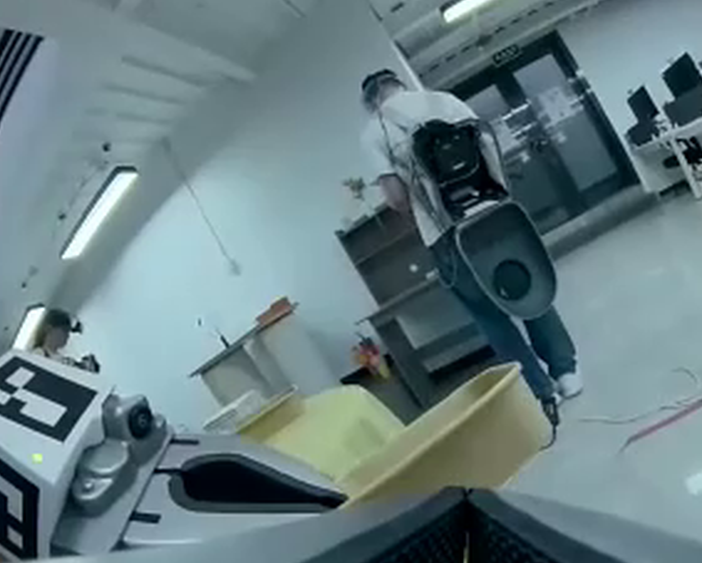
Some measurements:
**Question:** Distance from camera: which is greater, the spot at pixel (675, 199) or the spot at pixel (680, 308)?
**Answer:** The spot at pixel (675, 199).

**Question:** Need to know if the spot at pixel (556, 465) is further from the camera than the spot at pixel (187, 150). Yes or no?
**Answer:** No.

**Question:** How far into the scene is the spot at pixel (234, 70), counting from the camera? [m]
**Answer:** About 2.54 meters.

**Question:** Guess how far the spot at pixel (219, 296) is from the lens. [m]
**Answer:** About 3.21 meters.

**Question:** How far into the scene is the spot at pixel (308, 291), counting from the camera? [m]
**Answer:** About 2.86 meters.

